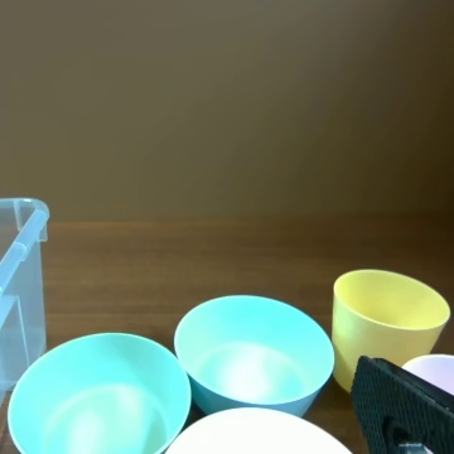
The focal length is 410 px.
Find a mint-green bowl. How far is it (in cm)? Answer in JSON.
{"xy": [100, 402], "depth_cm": 31.6}
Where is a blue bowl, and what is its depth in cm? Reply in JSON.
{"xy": [254, 348], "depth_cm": 36.8}
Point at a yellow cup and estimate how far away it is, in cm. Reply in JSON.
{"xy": [391, 310], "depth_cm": 33.8}
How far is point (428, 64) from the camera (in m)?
0.56
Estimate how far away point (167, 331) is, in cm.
39.8
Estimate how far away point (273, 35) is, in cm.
53.8
